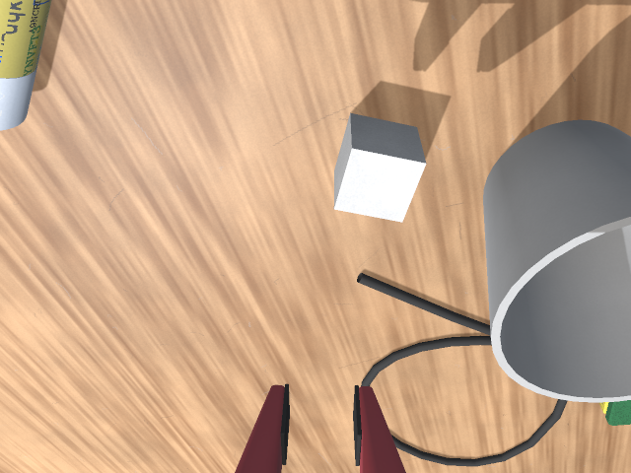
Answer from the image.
From where the picture was taken, the cup at <579, 289> is about 22.5 centimeters away.
The block at <378, 168> lies at roughly 19.1 centimeters from the camera.
Checking point <315, 70> against point <162, 329>, the one with less depth is point <315, 70>.
Between point <195, 238> and point <527, 33>, the lens is nearest to point <527, 33>.
From the viewpoint of this photo, point <590, 171> is 16.8 centimeters away.
From the viewpoint of this photo, point <344, 230> is 24.6 centimeters away.
Along the camera's viewing axis, point <450, 80> is 19.8 centimeters out.
